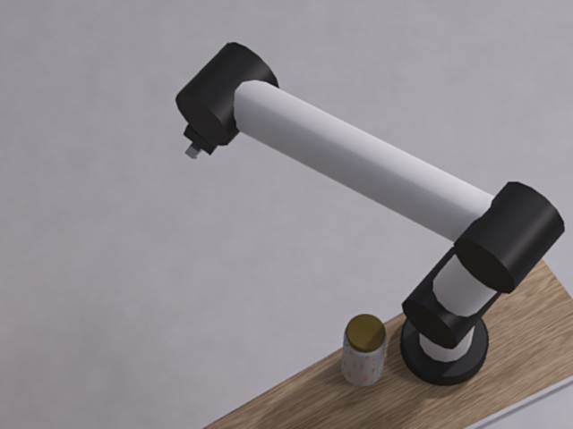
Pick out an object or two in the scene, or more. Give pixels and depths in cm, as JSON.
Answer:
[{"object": "jar", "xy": [363, 349], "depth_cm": 333.2}]

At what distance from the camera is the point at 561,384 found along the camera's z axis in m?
3.455

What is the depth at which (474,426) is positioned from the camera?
342.2cm

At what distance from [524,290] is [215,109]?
2.171 feet

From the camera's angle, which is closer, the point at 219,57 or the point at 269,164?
the point at 219,57

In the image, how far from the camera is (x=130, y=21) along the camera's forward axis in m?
4.668

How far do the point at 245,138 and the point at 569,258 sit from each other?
72.0cm

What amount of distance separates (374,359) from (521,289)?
0.320 meters

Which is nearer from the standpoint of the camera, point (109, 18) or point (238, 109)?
point (238, 109)

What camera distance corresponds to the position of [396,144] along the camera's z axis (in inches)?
178.69

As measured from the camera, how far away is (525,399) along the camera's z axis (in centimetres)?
344.3

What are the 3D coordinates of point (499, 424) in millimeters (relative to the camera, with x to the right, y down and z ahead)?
(337, 335, 3434)

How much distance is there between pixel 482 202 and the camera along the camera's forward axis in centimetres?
302.3

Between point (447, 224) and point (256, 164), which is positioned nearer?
point (447, 224)

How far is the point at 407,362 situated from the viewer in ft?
11.350

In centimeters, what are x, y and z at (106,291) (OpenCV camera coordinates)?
(-36.4, 15.7, 438.4)

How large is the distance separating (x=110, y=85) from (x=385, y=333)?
142.0 cm

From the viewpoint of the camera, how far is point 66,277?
439.7 cm
